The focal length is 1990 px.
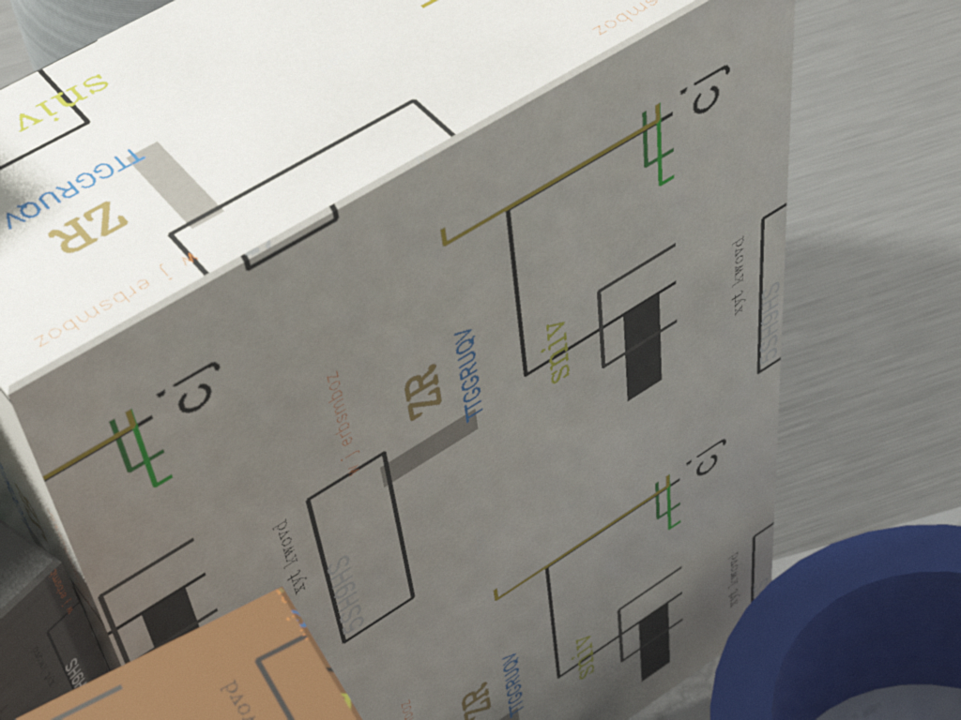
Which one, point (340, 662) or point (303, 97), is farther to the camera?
point (340, 662)

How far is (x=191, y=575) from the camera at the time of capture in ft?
1.12

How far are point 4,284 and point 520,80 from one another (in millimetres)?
88

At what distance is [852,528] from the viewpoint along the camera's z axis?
0.51m

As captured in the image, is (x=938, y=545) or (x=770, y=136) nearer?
(x=770, y=136)

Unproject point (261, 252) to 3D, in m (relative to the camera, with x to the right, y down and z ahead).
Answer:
(-0.033, -0.016, 0.303)

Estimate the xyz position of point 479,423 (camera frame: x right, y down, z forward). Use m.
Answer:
(0.000, 0.012, 0.366)

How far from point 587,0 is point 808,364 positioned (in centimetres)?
23.6

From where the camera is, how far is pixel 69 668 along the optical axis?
33.7cm

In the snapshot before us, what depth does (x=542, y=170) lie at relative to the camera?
0.33m

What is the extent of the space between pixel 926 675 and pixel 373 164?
23.2 centimetres

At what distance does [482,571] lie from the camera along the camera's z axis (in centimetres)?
39.8

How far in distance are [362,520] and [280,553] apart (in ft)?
0.06

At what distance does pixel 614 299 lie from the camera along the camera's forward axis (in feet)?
1.21

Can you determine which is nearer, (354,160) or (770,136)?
(354,160)

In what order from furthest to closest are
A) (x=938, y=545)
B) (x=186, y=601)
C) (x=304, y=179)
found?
(x=938, y=545) → (x=186, y=601) → (x=304, y=179)

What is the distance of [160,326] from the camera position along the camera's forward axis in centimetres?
29.9

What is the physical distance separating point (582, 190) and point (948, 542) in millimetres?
155

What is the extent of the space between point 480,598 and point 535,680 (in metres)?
0.04

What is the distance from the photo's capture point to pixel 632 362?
1.263ft

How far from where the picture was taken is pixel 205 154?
0.32 metres

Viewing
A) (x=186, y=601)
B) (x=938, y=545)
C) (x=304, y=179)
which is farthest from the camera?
(x=938, y=545)

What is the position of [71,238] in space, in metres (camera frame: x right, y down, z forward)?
(-0.063, -0.019, 0.307)
